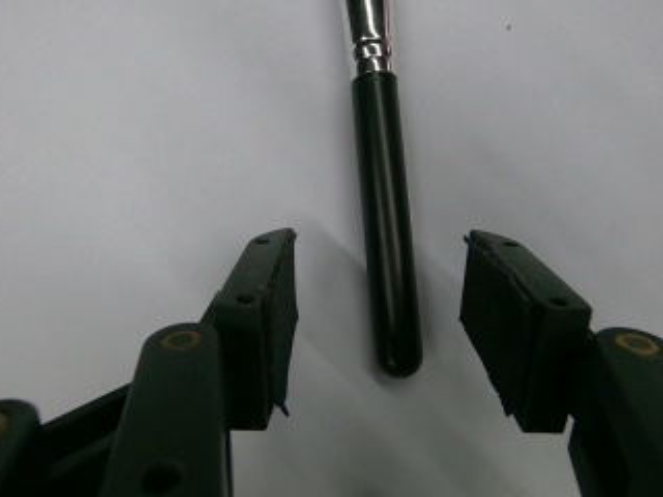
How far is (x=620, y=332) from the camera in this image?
6.7cm

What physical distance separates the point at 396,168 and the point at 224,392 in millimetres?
68

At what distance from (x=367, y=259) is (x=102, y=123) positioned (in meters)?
0.081

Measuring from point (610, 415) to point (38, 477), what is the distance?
0.234 feet

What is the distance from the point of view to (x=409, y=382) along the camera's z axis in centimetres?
11.5

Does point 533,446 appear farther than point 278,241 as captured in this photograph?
Yes

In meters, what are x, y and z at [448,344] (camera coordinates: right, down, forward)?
(0.030, 0.025, 0.116)

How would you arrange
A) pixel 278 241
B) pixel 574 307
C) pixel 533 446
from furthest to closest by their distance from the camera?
pixel 533 446, pixel 278 241, pixel 574 307

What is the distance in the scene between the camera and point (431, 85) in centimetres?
12.2

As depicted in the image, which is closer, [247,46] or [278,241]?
[278,241]

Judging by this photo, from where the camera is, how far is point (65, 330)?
0.118 m

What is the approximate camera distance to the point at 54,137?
0.123 metres

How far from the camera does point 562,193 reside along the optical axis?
119 mm

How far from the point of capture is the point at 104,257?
0.119 metres

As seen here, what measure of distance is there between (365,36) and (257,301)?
0.251ft

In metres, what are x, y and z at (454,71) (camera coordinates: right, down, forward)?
(0.034, -0.048, 0.122)

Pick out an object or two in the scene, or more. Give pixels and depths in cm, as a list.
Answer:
- makeup brush (384, 208): 10.8 cm

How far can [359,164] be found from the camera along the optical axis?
11.4 cm
